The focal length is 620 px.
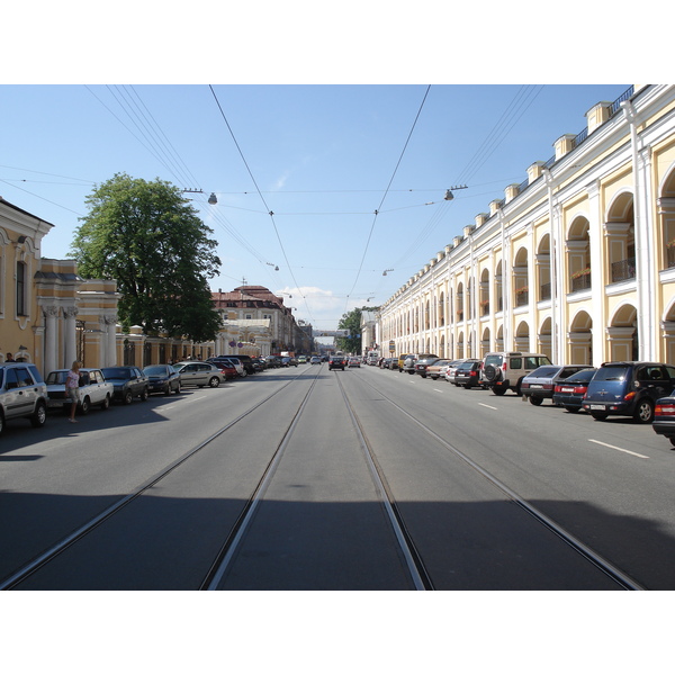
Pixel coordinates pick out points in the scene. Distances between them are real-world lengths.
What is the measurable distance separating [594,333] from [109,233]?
29.4 meters

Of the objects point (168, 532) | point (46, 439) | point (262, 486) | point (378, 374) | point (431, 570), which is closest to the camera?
point (431, 570)

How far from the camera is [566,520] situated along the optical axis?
658 cm

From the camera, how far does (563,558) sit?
539cm

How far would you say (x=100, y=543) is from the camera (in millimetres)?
5887

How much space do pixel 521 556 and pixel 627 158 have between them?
21844mm

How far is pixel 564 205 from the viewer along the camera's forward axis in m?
29.3

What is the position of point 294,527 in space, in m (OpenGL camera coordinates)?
(-0.45, -1.96, -6.37)

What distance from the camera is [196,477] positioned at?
8984mm

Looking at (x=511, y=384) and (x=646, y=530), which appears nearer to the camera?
(x=646, y=530)

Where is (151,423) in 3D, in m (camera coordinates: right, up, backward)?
(-4.90, -2.27, -16.27)

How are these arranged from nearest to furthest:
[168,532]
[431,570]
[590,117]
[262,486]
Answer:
[431,570] < [168,532] < [262,486] < [590,117]

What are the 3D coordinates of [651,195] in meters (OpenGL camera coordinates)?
(10.98, 4.97, -21.56)

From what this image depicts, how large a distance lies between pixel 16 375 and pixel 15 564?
11327 millimetres

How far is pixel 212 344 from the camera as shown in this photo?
68.4m

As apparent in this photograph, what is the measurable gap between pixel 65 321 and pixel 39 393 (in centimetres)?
1429

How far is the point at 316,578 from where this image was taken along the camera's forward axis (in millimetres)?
4914

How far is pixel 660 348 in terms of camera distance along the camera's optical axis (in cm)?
2100

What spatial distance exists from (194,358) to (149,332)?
6319 mm

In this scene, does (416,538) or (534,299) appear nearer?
(416,538)

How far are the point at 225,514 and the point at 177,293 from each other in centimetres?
3603

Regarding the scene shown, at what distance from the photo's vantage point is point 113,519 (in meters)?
6.76
